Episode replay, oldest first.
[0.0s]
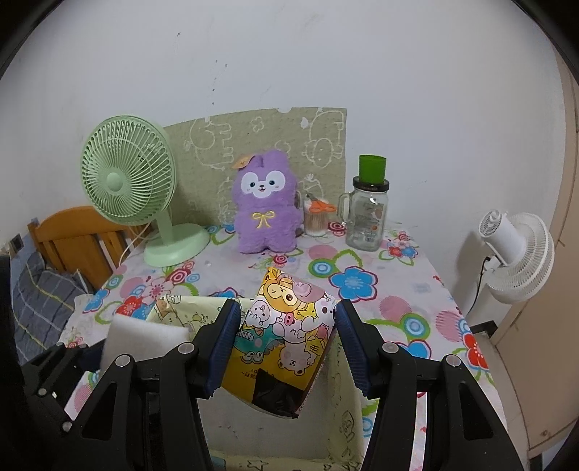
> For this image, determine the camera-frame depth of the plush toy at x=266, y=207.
42.2 cm.
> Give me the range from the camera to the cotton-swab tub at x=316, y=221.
47.8 cm.
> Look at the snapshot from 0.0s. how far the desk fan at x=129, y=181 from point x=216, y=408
35.3 cm.
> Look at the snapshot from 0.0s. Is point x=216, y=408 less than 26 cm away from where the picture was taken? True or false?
True.
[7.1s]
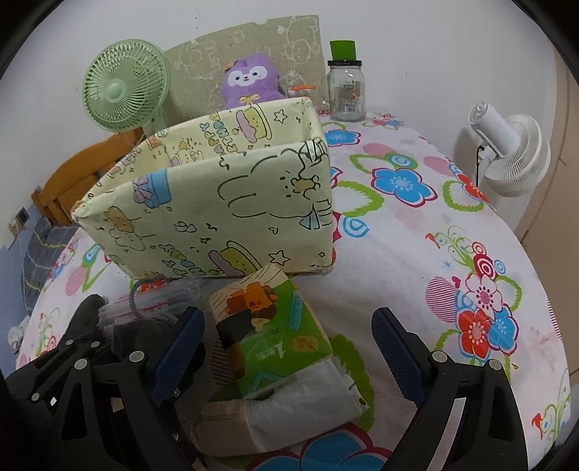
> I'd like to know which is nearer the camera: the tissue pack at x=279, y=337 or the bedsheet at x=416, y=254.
The tissue pack.
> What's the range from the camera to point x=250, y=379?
9.8 cm.
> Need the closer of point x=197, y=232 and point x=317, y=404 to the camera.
Point x=317, y=404.
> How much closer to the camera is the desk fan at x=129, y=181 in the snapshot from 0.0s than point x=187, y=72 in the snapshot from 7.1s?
12.2 cm.
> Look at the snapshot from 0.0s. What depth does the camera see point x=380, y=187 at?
36.9 cm.
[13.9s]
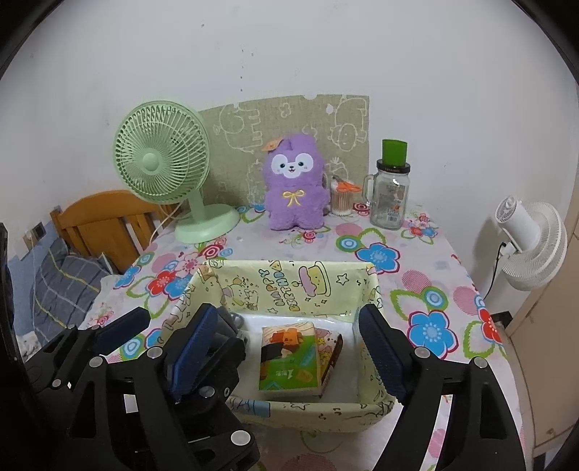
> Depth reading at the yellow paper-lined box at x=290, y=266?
23.6 cm.
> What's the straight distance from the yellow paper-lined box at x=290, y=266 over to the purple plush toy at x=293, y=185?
25.6 cm.
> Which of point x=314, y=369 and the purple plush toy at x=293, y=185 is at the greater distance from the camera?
The purple plush toy at x=293, y=185.
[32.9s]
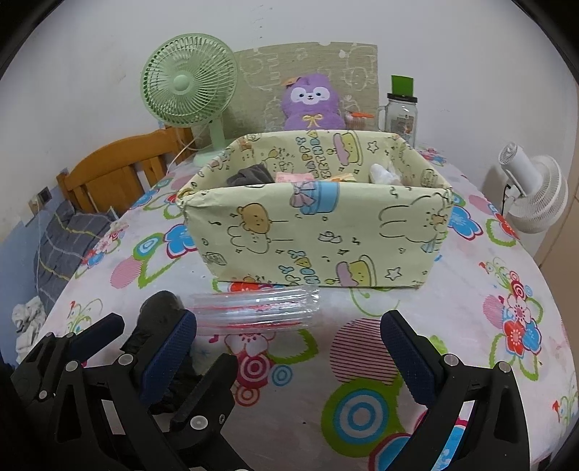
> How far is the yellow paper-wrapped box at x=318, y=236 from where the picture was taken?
14.7 cm.
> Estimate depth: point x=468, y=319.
14.2 cm.
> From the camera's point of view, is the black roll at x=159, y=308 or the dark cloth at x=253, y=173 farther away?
The dark cloth.
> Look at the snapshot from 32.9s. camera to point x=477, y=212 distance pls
25.1 cm.
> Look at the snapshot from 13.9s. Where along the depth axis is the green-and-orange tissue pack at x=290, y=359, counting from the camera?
18.4 cm.
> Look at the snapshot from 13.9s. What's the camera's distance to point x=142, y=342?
26.4 cm.
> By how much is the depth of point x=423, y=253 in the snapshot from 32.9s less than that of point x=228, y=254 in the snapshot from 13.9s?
28.7 cm.
